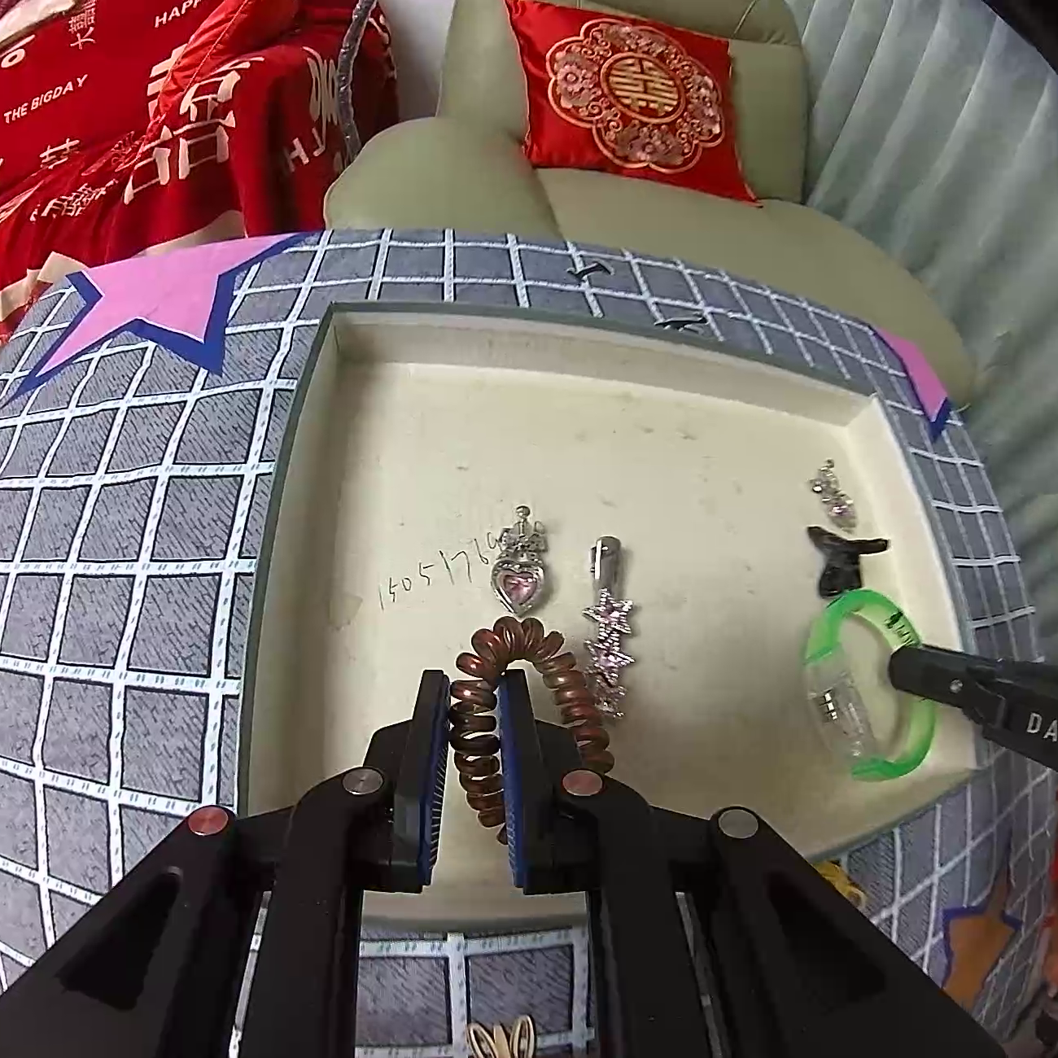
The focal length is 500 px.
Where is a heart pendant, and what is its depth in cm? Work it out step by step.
Position in the image: (517, 578)
Edges: (493, 586), (544, 588)
Size in pixels = sqrt((544 - 493)**2 + (588 - 586)**2) = 51 px
True size ~ 1.7 cm
Depth = focal length * true size / size in pixels = 500 * 1.7 / 51 = 16.7 cm
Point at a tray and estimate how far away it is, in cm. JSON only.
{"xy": [430, 420], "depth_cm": 19.5}
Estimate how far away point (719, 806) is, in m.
0.14
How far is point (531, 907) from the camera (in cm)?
10.6
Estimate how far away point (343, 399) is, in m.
0.19
